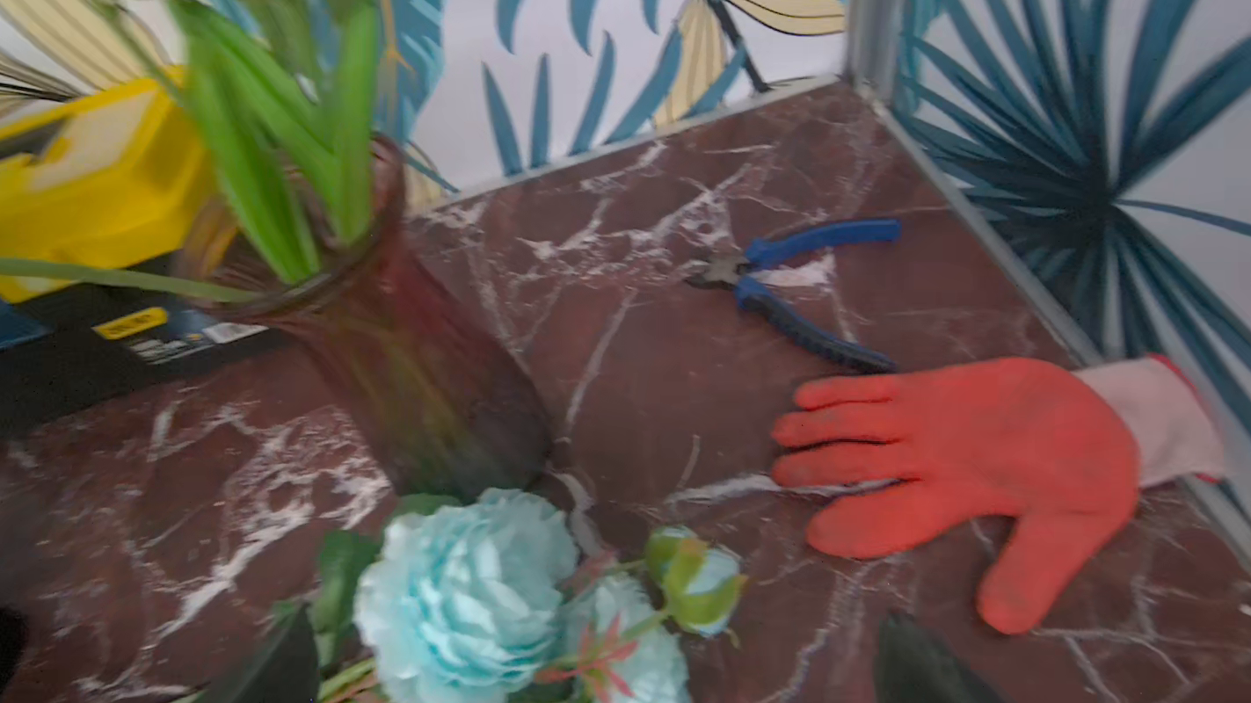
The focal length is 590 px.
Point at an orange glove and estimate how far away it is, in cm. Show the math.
Position in the image: (975, 460)
Edge pixels: (987, 361), (1018, 633)
Size in the image = √((1018 − 987)² + (633 − 361)²) = 274 px
Physical size ≈ 13.5 cm
Distance = focal length × physical size ÷ size in the image = 590 × 13.5 ÷ 274 = 29.1 cm
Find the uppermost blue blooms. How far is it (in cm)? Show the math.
Position in the image: (463, 602)
Edge pixels: (362, 576), (561, 626)
Size in the image = √((561 − 362)² + (626 − 576)²) = 205 px
Physical size ≈ 7.6 cm
Distance = focal length × physical size ÷ size in the image = 590 × 7.6 ÷ 205 = 21.9 cm
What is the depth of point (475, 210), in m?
0.568
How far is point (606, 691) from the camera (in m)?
0.205
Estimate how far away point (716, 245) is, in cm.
47.0
